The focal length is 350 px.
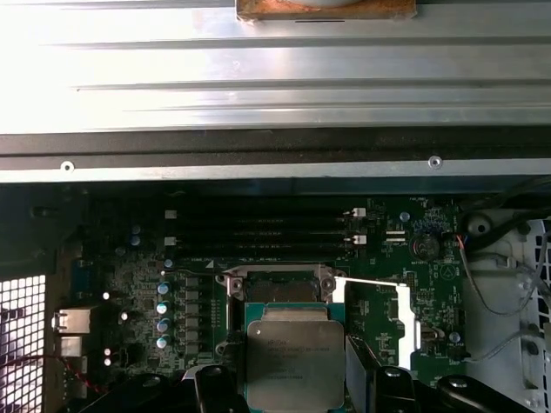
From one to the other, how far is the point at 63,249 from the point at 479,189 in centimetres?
30.5

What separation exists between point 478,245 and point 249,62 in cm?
25.1

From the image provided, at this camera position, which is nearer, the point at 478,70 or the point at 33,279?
the point at 33,279

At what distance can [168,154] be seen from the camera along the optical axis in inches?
5.05

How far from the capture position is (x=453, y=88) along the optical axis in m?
0.30

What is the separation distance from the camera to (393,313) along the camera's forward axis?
10.49 inches

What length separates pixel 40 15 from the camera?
31.4 cm

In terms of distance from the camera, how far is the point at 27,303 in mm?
220

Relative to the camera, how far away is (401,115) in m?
0.30

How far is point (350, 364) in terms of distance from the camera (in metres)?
0.14

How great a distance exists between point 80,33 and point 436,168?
333 mm

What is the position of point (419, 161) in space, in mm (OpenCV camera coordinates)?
(53, -17, 126)

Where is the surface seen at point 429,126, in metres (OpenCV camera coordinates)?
(0.057, -0.029, 0.126)

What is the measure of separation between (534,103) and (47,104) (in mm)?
432

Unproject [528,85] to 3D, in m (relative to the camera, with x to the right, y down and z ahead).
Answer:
(0.223, -0.107, 0.301)

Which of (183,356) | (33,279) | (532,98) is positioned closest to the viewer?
(33,279)

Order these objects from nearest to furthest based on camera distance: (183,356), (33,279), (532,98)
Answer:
(33,279)
(183,356)
(532,98)

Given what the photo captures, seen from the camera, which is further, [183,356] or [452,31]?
[452,31]

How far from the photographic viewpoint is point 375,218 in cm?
27.4

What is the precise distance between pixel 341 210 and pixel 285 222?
0.04m

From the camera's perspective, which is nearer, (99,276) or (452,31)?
(99,276)

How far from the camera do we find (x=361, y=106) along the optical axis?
0.30 meters

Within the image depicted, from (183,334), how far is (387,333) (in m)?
0.16
